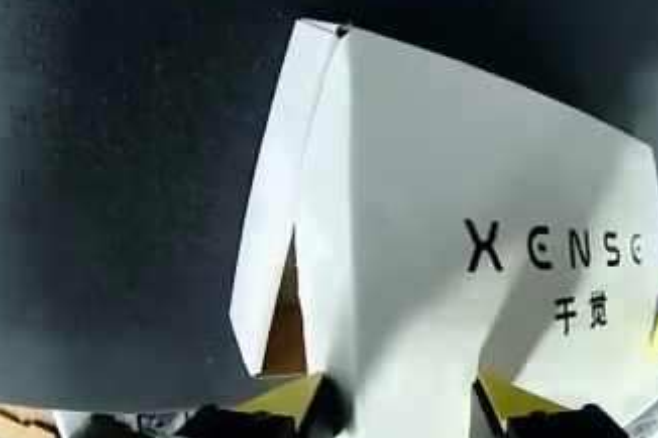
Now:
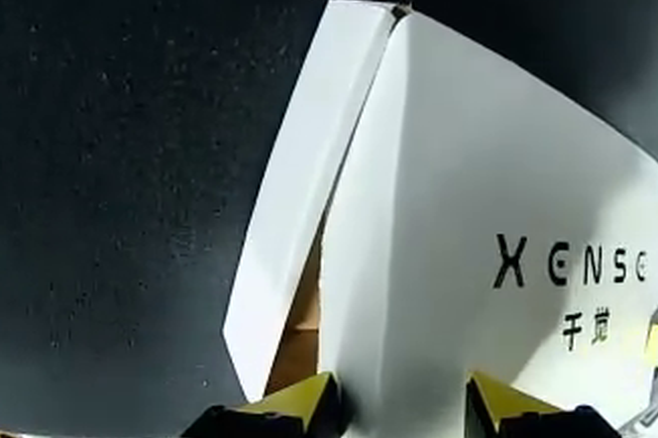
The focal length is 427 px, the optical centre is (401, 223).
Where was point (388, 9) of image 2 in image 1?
[334, 29]
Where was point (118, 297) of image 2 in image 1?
[130, 286]
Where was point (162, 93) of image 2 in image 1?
[155, 111]
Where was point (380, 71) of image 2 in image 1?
[324, 88]
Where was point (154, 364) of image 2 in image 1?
[165, 344]
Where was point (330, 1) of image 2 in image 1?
[296, 20]
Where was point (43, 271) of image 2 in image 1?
[64, 265]
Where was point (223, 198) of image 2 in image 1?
[216, 197]
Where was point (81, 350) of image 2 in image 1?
[100, 332]
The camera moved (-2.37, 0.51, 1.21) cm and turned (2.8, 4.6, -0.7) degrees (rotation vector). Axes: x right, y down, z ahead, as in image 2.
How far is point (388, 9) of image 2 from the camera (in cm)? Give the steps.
Same point in image 1: (334, 29)
Lens distortion: too large to triangulate
Depth ≈ 10.0 cm
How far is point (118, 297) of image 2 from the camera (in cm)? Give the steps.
Same point in image 1: (130, 286)
Lens distortion: too large to triangulate
Depth ≈ 13.7 cm
